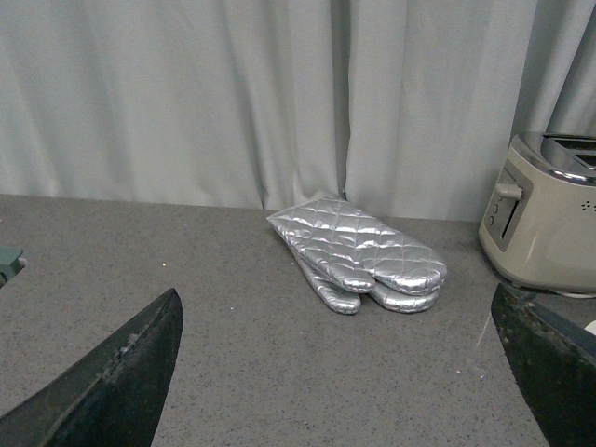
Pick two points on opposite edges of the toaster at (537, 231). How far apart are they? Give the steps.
Real size ~ 22.8 cm
Edges: (537, 132), (537, 288)
Apparent size = 288 - 132 = 156 px
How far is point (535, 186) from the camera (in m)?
0.469
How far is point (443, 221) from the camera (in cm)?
69.9
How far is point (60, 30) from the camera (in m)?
0.562
